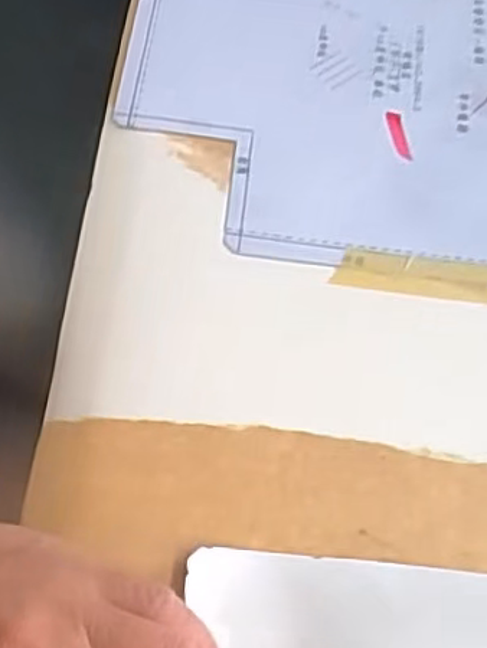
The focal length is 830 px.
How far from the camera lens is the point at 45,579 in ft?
0.797

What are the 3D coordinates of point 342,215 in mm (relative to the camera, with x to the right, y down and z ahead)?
(40, -44, 343)

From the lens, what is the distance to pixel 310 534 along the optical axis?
287 millimetres

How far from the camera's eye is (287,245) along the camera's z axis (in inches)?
13.21

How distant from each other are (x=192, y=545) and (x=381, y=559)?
0.066 m

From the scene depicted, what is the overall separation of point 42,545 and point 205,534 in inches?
2.18

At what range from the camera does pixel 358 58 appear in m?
0.380

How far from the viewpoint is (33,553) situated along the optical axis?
25.6 centimetres

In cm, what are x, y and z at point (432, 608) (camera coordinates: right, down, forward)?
(6.4, 9.7, 27.8)

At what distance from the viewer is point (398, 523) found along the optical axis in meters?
0.289

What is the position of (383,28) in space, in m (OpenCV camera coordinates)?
(0.063, -0.133, 0.386)

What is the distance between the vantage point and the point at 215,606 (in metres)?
0.268

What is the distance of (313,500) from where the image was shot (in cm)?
29.2

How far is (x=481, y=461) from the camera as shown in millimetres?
302

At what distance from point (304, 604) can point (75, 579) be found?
78 millimetres

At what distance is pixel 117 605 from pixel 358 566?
87 mm
